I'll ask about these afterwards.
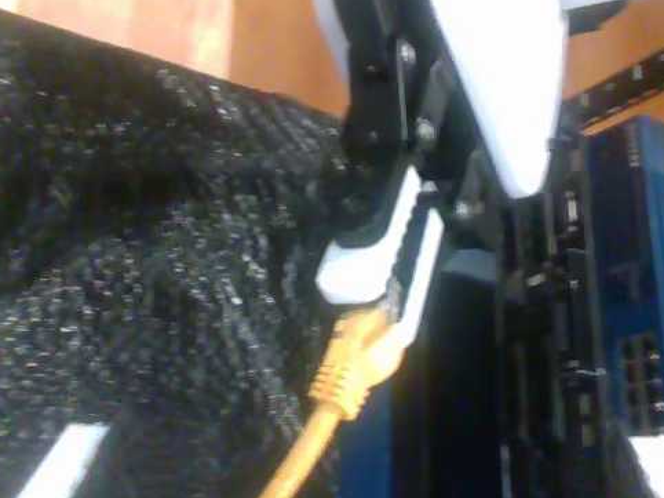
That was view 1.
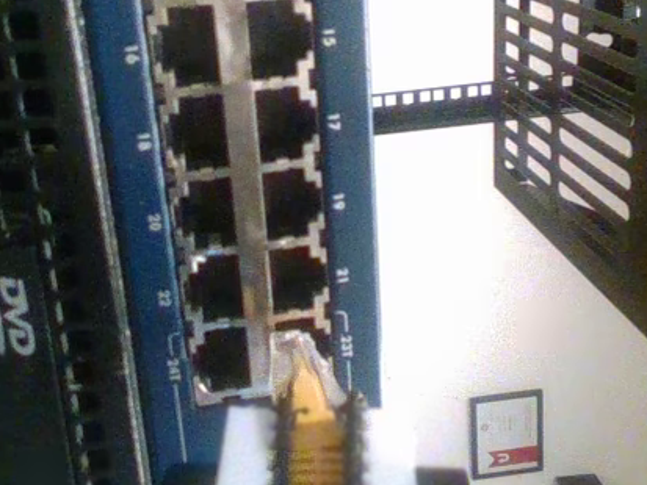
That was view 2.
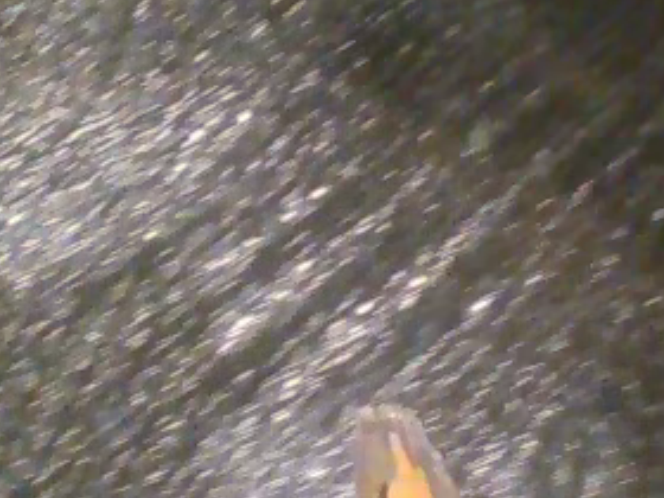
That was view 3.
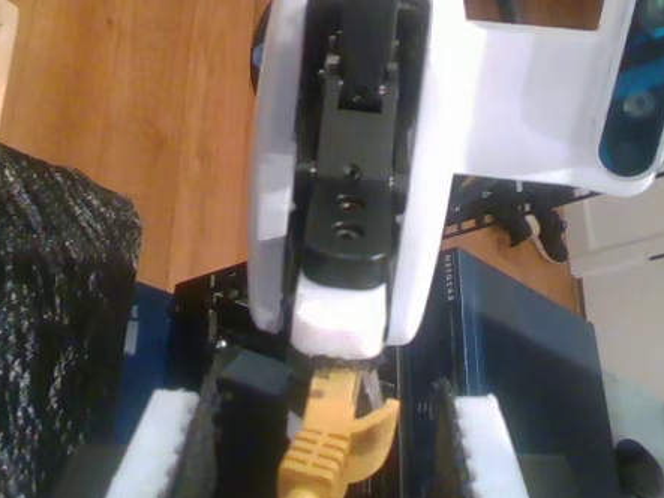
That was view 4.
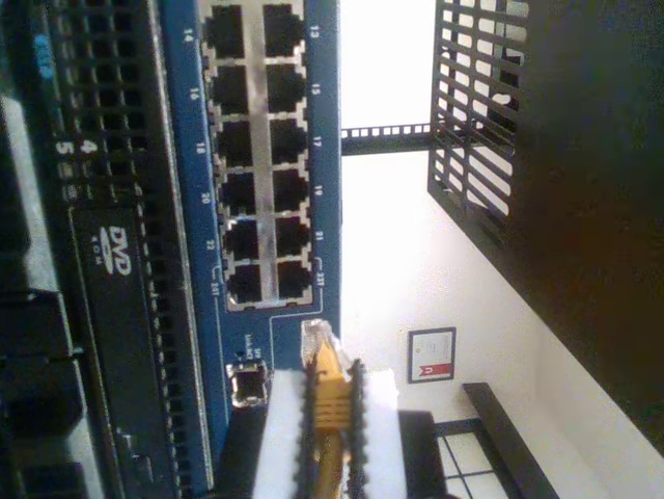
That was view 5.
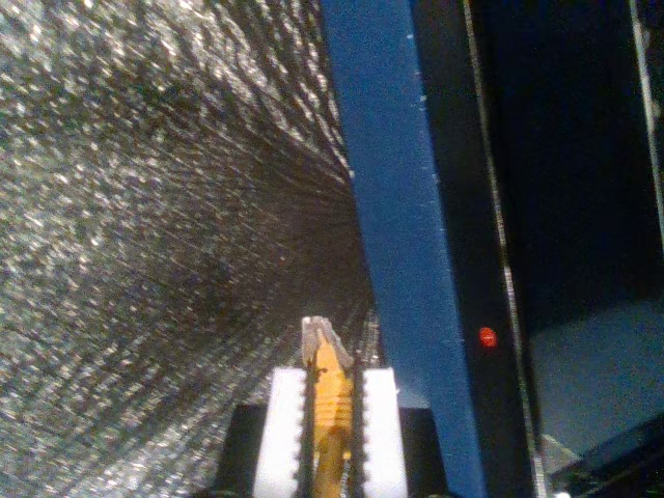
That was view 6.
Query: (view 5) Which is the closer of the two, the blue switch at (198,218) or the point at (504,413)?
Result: The blue switch at (198,218)
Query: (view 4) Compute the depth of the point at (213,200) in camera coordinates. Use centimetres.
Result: About 218.1 cm
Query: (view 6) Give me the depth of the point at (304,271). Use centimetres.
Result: About 26.9 cm
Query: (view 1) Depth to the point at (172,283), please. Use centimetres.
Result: About 55.9 cm
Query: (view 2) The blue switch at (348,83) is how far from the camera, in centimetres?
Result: About 15.4 cm
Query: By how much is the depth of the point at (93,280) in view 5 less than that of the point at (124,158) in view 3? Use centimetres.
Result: 17.8 cm
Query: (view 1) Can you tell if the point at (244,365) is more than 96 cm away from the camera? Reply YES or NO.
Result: NO
